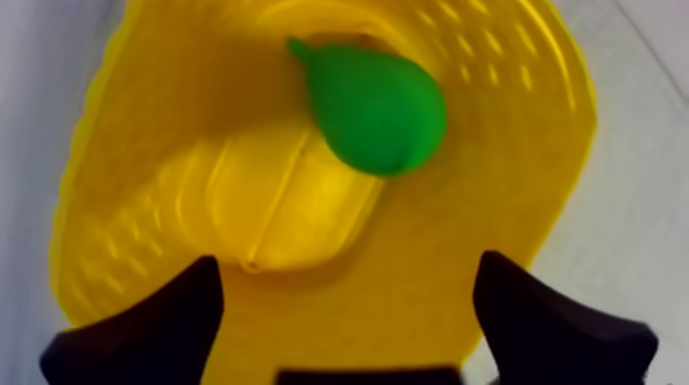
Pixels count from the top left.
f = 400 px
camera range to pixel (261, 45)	202 mm
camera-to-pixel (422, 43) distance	205 mm
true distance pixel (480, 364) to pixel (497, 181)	204 mm
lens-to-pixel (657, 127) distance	273 mm
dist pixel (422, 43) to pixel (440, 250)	115 mm
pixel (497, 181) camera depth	191 mm
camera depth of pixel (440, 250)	212 mm
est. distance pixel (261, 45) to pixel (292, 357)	173 mm
